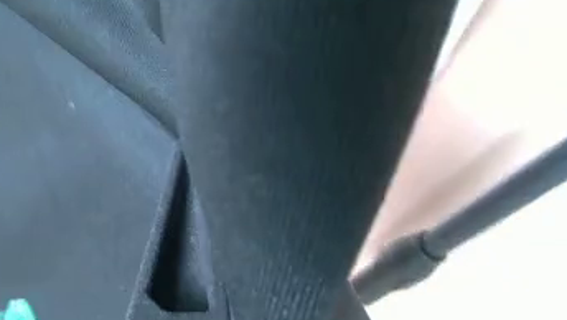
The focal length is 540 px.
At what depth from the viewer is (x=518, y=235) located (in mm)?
780

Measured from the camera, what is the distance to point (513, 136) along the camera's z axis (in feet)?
2.56

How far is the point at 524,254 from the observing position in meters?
0.80

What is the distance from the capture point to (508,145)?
2.585 ft

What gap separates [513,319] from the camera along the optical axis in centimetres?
85.8

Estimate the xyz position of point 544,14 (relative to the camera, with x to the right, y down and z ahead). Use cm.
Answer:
(30.1, -17.1, 69.2)

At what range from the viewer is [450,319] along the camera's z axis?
3.166 feet

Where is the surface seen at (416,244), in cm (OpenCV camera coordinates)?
(8.6, 5.6, 37.6)

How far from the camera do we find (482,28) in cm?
74.4

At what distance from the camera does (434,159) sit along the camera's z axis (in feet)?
2.93

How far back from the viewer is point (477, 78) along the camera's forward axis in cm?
78.0
